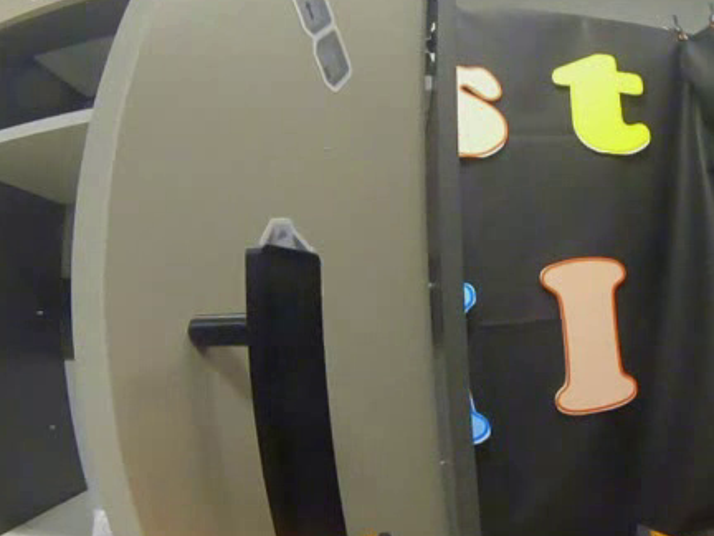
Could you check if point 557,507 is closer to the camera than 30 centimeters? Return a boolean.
false
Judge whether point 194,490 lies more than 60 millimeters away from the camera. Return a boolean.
true
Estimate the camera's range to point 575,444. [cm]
81.2 centimeters
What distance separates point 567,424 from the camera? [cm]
82.2 centimeters
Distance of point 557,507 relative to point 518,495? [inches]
3.1 inches
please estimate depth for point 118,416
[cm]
11.8 centimeters
